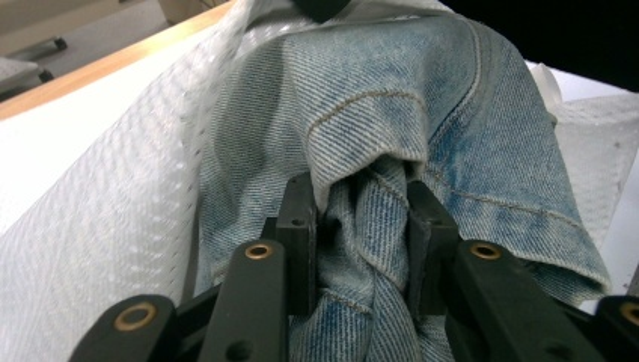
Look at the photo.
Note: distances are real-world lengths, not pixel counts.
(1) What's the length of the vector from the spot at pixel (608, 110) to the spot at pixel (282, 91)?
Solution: 12.5 inches.
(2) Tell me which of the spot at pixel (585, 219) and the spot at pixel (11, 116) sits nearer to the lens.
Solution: The spot at pixel (585, 219).
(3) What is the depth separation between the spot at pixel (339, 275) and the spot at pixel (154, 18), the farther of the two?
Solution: 69.6 inches.
